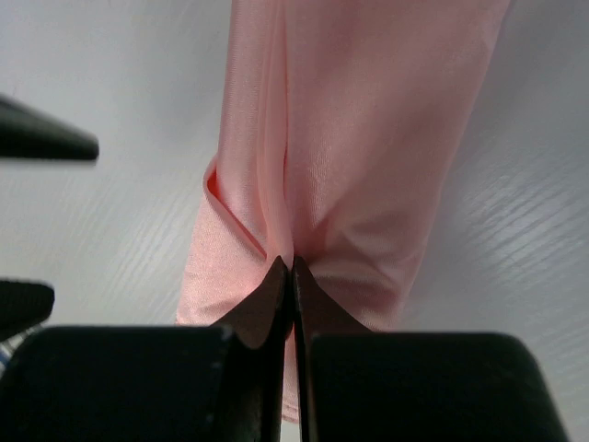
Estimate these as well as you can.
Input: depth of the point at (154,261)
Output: The depth is 19 cm.
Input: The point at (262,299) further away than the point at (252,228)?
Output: no
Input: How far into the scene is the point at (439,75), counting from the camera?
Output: Depth: 11 cm.
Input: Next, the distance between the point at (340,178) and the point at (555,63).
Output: ~7 cm
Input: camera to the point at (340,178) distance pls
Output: About 13 cm from the camera.
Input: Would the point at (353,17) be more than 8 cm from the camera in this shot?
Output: yes
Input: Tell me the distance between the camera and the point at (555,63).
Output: It's about 10 cm away.
